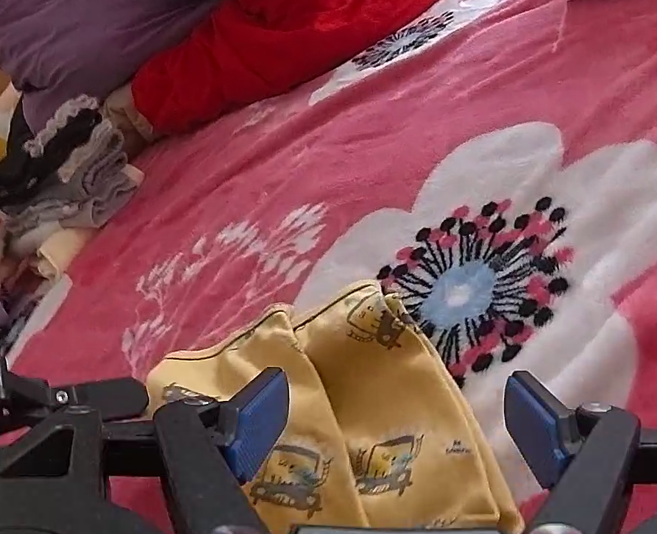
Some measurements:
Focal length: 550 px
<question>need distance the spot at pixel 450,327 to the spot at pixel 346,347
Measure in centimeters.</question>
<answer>Roughly 4.7 centimeters in a straight line.</answer>
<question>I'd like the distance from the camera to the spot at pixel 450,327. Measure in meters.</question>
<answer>The spot at pixel 450,327 sits about 0.239 meters away.</answer>
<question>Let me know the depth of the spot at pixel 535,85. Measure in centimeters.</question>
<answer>The camera is 32.4 centimeters from the spot at pixel 535,85.</answer>
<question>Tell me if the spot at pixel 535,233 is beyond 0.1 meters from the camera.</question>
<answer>Yes.</answer>
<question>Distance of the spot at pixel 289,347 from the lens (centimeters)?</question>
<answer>I'd estimate 24.4 centimeters.</answer>
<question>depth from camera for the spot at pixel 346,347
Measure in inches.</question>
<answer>Approximately 9.2 inches.</answer>
